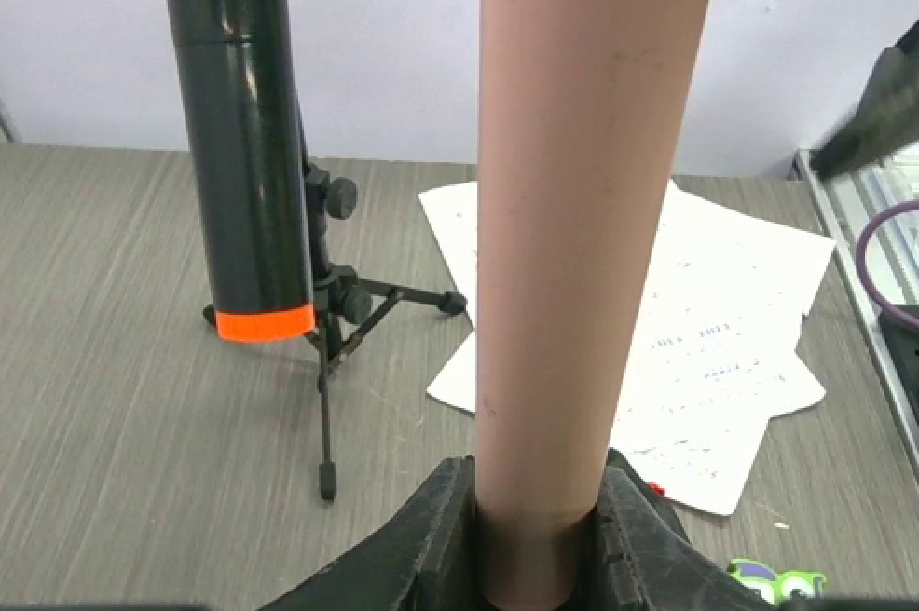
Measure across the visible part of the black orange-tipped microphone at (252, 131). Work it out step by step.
Actual size ≈ 3.4 cm
Endpoints: (189, 138), (298, 127)
Size in the image = √((298 − 189)² + (138 − 127)²) = 110 px
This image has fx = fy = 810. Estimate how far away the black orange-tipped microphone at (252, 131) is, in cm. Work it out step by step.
Depth = focal length × actual size / size in the image = 810 × 3.4 / 110 = 25.0 cm
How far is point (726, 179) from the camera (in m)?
0.717
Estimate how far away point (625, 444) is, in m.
0.517
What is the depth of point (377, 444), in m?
0.506
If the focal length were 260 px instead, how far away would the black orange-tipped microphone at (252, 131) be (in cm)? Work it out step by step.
Depth = focal length × actual size / size in the image = 260 × 3.4 / 110 = 8.0 cm
